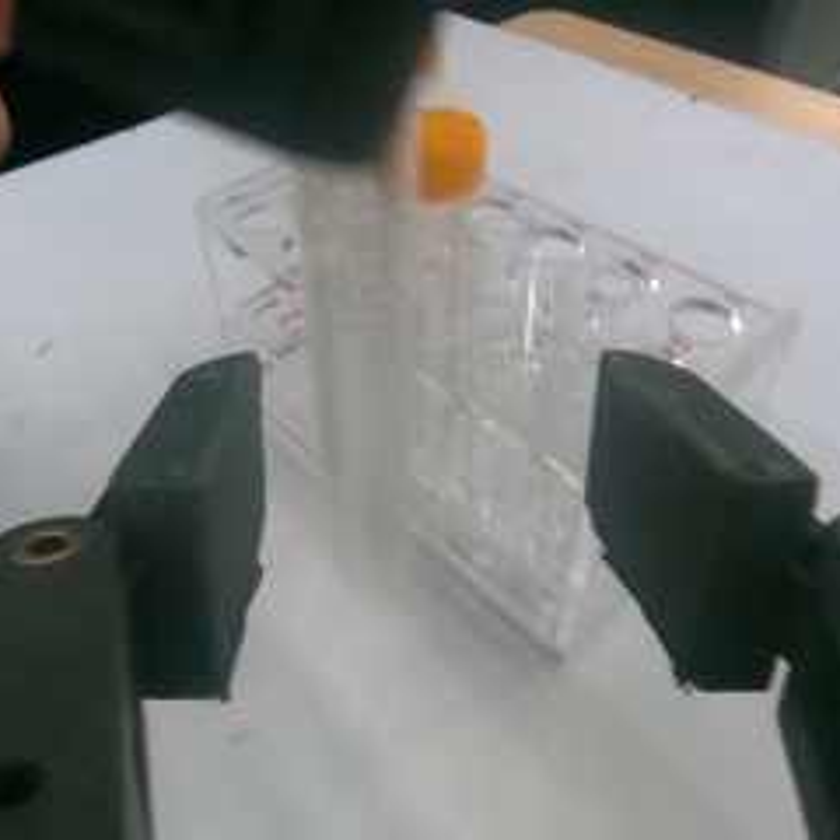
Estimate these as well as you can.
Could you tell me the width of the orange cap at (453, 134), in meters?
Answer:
About 0.013 m.
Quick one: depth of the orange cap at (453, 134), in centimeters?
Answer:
Estimated at 15.0 cm.
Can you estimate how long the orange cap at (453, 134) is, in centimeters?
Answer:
About 1.8 cm, I think.
